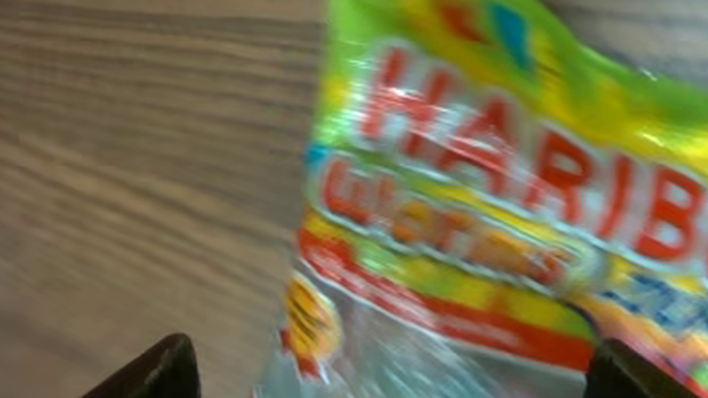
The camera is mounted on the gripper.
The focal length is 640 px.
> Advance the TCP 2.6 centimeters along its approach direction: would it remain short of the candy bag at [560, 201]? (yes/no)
yes
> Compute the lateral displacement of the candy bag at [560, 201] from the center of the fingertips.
4.1 centimeters right
